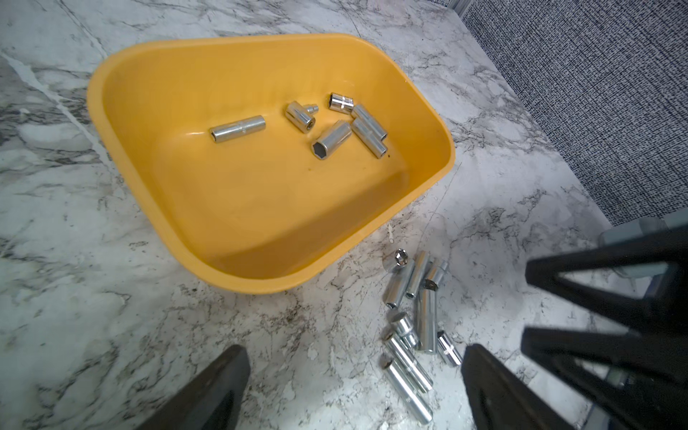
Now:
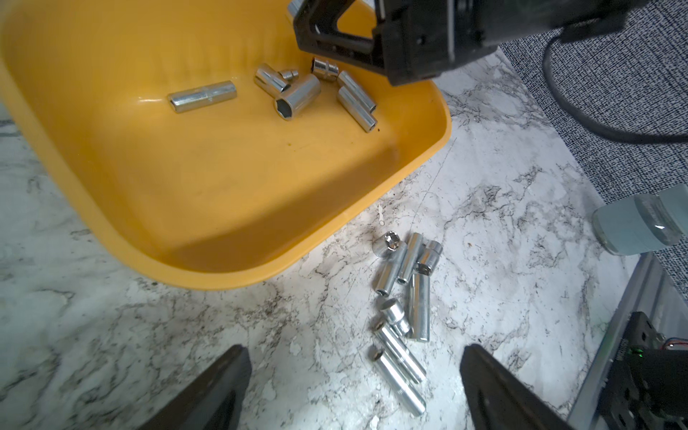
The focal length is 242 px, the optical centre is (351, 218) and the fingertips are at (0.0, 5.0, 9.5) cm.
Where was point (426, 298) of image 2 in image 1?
[433, 312]
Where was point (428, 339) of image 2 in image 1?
[434, 351]
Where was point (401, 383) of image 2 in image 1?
[409, 391]
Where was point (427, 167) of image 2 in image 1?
[434, 189]
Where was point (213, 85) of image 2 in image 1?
[247, 119]
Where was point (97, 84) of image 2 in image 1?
[157, 121]
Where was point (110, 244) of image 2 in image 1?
[173, 248]
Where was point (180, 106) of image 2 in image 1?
[218, 137]
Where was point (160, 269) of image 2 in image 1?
[209, 272]
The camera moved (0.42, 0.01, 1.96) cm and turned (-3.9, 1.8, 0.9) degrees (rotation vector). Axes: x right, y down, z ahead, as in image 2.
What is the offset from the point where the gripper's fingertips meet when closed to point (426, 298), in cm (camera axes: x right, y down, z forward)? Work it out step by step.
Match in image 1: (433, 312)
Lens distortion: small
Corrected for the turn = (433, 312) rotated by (3.9, -1.8, -0.9) degrees = (424, 291)
Shift in y = 291 − 298 = -7 px, too small to triangulate
Depth by eye ≈ 18.8 cm
Right of the camera ≈ 5.8 cm
Down from the camera ≈ 5.8 cm
From the fingertips = (right, down, depth) − fingertips = (5.8, 5.8, 18.8) − (0.0, 5.0, 9.5) = (5.8, 0.8, 9.3) cm
Is that point where the fingertips would close? no
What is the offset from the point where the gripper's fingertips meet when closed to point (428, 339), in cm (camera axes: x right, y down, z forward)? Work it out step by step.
Match in image 1: (434, 351)
Lens distortion: small, but non-square pixels can throw off triangulation
Depth by eye ≈ 18.0 cm
Right of the camera ≈ 5.7 cm
Down from the camera ≈ 8.5 cm
From the fingertips = (right, down, depth) − fingertips = (5.7, 8.5, 18.0) − (0.0, 5.0, 9.5) = (5.7, 3.5, 8.5) cm
Is that point where the fingertips would close? no
